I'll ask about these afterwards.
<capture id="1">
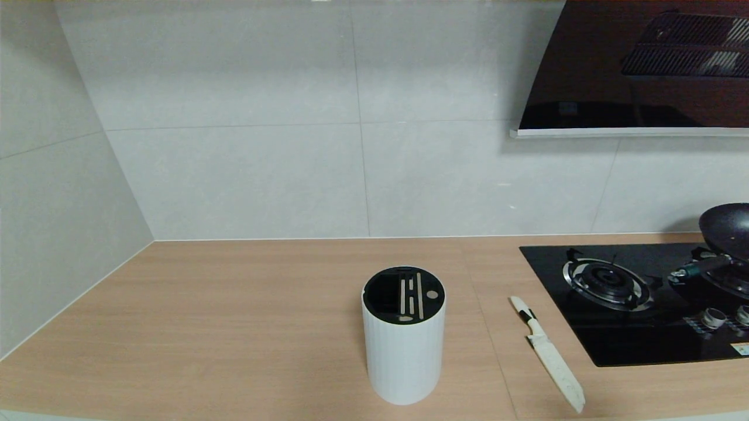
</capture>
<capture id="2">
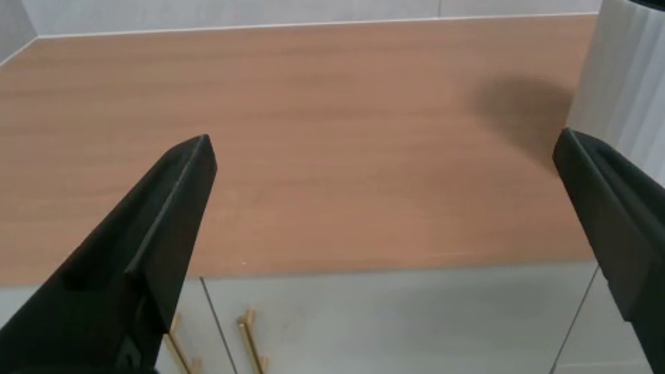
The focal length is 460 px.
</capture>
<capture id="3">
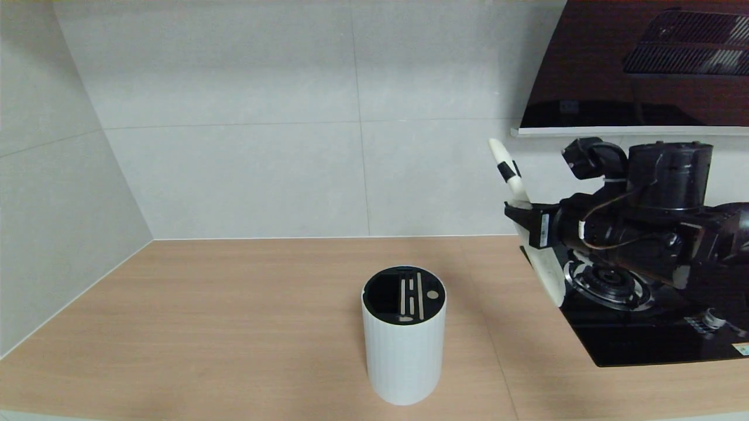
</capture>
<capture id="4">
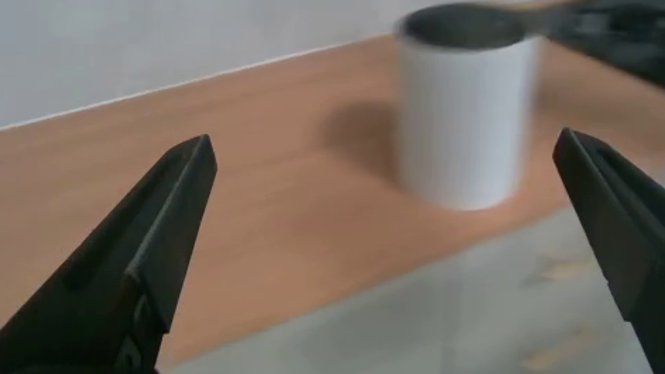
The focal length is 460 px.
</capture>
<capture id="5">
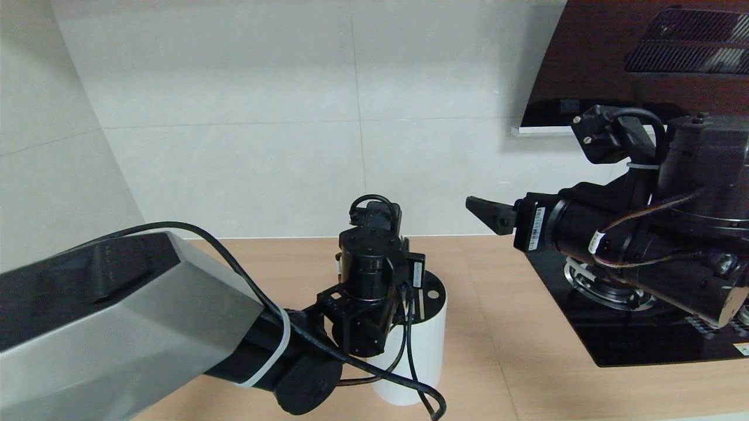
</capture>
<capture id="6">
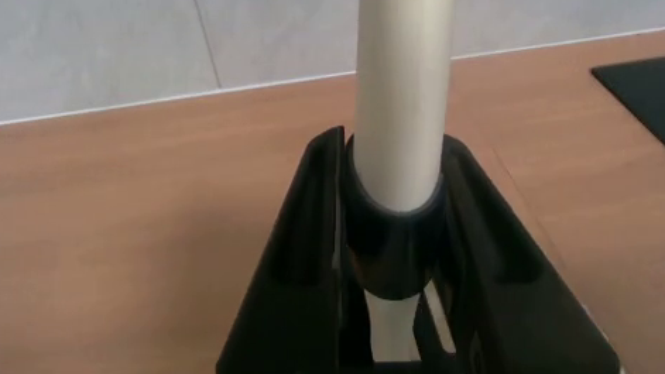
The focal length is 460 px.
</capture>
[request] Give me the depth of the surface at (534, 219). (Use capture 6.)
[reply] 47.2 centimetres
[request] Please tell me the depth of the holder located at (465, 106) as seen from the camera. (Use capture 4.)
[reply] 46.2 centimetres
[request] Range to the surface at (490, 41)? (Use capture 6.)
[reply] 68.9 centimetres
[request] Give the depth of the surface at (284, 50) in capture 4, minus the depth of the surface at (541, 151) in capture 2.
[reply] 40.9 centimetres
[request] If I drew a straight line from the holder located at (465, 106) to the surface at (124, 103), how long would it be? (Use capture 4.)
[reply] 66.3 centimetres
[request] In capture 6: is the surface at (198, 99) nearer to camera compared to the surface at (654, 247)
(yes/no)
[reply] no
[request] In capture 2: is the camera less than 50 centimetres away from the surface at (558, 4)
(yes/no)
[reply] no
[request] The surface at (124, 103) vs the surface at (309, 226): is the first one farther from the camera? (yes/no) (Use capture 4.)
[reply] yes
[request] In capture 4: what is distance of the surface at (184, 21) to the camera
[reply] 84.4 centimetres
